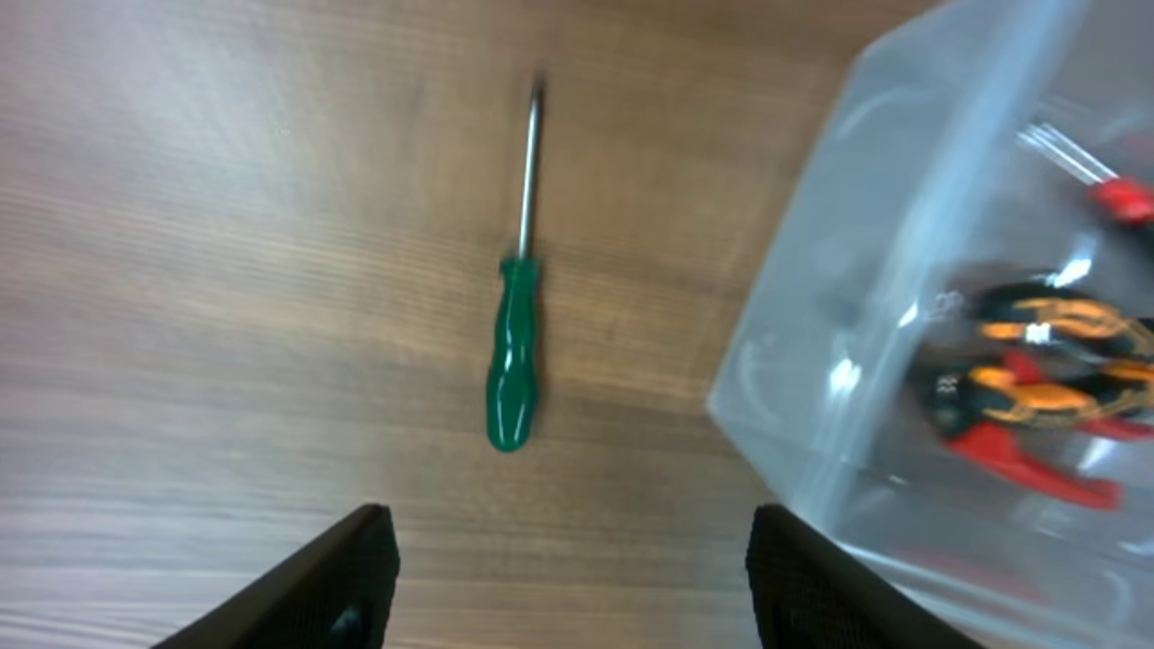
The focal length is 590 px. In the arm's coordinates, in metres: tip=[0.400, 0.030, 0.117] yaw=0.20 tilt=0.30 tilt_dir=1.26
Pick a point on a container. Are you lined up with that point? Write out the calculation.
Container: pixel (934, 215)
Going straight down, the gripper lands at: (528, 356)
Error right in the image ~ 0.166 m
Error up in the image ~ 0.052 m
Image right, in the arm's axes = (cos(yaw), sin(yaw)) = (cos(0.20), sin(0.20)) = (0.980, 0.199)
Image up, in the arm's axes = (-sin(yaw), cos(yaw)) = (-0.199, 0.980)
Move = error right * image right + error up * image up = 0.166 * (0.980, 0.199) + 0.052 * (-0.199, 0.980) = (0.152, 0.084) m
Goal = tip + move = (0.400, 0.030) + (0.152, 0.084) = (0.552, 0.114) m
Length of the move = sqrt(0.152**2 + 0.084**2) = 0.174 m
Lined up (within 0.02 m)? 0.174 >= 0.02, so no
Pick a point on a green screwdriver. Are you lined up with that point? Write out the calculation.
Green screwdriver: pixel (511, 393)
Going straight down, the gripper lands at: (528, 356)
Error right in the image ~ -0.007 m
Error up in the image ~ -0.013 m
Image right, in the arm's axes = (cos(yaw), sin(yaw)) = (cos(0.20), sin(0.20)) = (0.980, 0.199)
Image up, in the arm's axes = (-sin(yaw), cos(yaw)) = (-0.199, 0.980)
Move = error right * image right + error up * image up = -0.007 * (0.980, 0.199) + (-0.013) * (-0.199, 0.980) = (-0.004, -0.014) m
Goal = tip + move = (0.400, 0.030) + (-0.004, -0.014) = (0.396, 0.016) m
Length of the move = sqrt((-0.004)**2 + (-0.014)**2) = 0.015 m
Lined up (within 0.02 m)? 0.015 < 0.02, so yes
